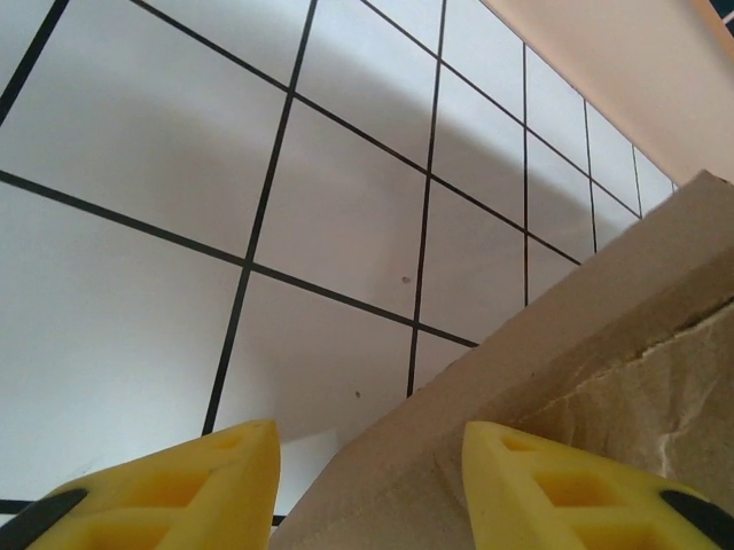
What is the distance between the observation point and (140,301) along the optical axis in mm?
171

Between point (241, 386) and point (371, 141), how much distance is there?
15.7 centimetres

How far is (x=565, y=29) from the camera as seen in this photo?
1.432 ft

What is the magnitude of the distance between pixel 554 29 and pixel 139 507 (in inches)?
20.13

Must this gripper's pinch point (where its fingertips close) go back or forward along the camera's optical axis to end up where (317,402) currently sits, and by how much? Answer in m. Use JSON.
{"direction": "forward", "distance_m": 0.111}

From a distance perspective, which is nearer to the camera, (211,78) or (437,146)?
(211,78)

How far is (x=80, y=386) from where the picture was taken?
154 millimetres

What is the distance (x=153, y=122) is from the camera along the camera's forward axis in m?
0.190

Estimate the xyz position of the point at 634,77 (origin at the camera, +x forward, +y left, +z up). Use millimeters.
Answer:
(476, -286, 213)

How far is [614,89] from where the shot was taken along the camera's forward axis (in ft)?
1.614

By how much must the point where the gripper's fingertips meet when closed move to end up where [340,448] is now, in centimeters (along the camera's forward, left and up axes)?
(11.2, 1.3, -4.4)

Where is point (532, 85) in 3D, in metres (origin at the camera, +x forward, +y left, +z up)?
(0.403, -0.150, 0.172)

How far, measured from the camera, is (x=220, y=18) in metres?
0.223

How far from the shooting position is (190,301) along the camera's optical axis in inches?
7.18

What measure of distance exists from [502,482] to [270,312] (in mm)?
147

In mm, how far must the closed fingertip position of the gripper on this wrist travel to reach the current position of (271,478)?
21

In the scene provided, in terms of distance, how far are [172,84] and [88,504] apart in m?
0.188

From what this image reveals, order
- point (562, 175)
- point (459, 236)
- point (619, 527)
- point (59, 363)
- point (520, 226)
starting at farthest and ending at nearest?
point (562, 175) → point (520, 226) → point (459, 236) → point (59, 363) → point (619, 527)

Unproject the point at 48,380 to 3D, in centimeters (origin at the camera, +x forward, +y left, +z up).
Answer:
(14.9, 10.5, -3.4)

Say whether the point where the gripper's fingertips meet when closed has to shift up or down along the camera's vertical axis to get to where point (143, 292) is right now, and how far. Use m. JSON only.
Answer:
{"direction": "up", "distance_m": 0.028}

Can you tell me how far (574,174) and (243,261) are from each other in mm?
332

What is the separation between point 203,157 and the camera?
200mm

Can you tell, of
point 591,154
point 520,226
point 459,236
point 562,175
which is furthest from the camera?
point 591,154

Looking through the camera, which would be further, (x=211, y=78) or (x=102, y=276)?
(x=211, y=78)

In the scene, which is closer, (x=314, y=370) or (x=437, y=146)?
(x=314, y=370)

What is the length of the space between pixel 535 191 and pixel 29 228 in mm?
329

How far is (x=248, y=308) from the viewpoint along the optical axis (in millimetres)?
196
